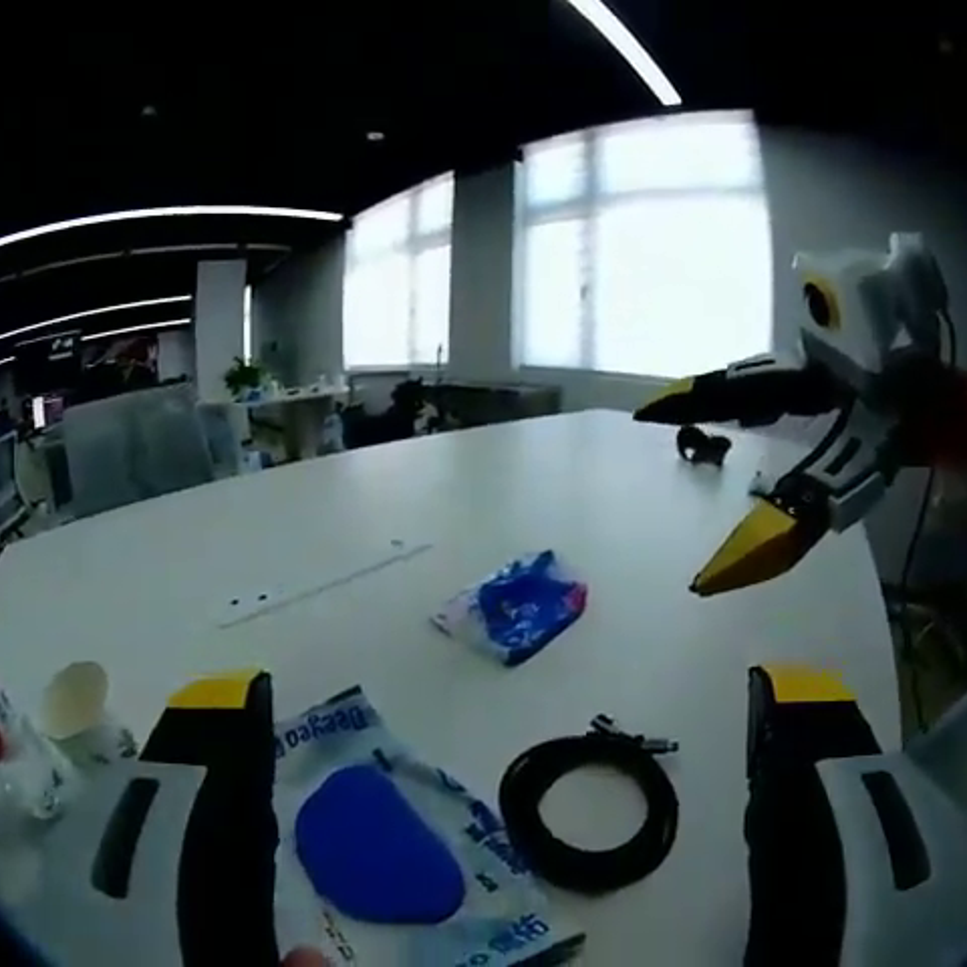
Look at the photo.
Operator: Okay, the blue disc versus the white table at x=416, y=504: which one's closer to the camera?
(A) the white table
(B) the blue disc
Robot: (B) the blue disc
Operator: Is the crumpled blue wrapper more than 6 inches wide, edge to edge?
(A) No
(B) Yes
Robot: (A) No
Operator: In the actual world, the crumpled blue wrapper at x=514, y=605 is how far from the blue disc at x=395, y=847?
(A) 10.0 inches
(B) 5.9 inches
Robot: (A) 10.0 inches
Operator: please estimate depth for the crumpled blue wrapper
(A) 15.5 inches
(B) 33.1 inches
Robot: (A) 15.5 inches
